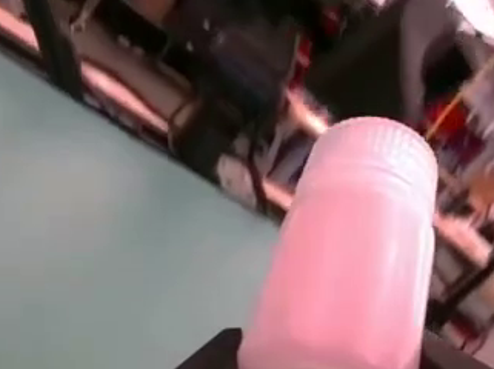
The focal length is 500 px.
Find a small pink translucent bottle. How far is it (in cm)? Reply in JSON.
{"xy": [330, 351], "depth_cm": 8.4}
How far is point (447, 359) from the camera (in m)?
0.087
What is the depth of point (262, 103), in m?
0.481
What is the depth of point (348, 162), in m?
0.104
